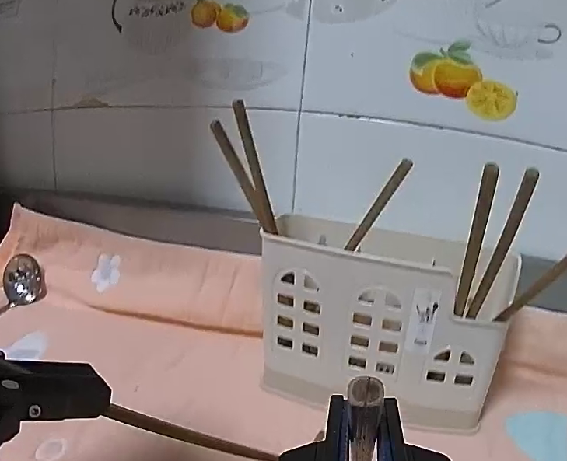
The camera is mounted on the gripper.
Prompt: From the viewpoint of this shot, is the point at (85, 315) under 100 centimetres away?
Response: yes

